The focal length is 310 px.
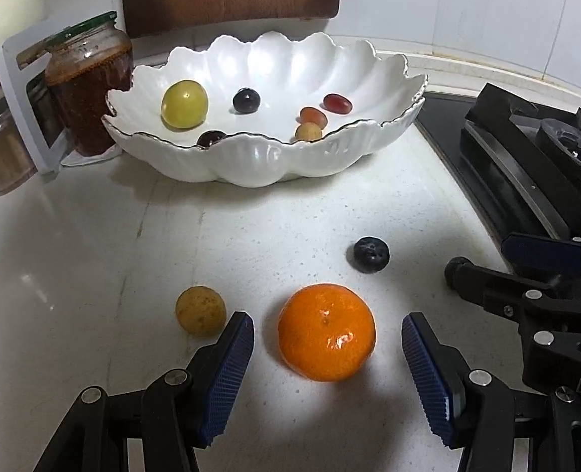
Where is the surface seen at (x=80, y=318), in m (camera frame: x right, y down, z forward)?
(-0.139, 0.052, 0.163)

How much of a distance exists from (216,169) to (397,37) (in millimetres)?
356

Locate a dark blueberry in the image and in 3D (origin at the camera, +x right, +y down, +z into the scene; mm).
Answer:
(370, 254), at (46, 11, 174)

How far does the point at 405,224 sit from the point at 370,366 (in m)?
0.105

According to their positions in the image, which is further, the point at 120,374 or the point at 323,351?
the point at 120,374

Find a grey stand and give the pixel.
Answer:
(22, 99)

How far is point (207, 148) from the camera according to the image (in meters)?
0.161

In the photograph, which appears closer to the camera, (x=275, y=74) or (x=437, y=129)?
(x=437, y=129)

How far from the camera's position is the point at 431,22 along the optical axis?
33.1 centimetres

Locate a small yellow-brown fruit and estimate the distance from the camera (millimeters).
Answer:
[201, 311], 144 millimeters

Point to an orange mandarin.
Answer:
(326,331)

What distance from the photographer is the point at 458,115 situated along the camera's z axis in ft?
1.027

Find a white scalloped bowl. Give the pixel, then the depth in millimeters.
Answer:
(251, 164), 170 millimeters

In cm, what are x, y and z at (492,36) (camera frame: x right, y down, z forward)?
(30.7, -32.1, 33.2)

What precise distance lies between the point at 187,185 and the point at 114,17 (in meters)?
0.205

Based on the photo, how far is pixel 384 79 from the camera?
0.281m

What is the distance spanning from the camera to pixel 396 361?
0.142 meters

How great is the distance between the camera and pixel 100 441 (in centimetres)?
5.1

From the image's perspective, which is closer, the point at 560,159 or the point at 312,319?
the point at 312,319

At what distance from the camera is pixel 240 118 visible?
295 mm

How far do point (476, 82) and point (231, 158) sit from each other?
1.457 ft

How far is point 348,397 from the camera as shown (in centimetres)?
13.2
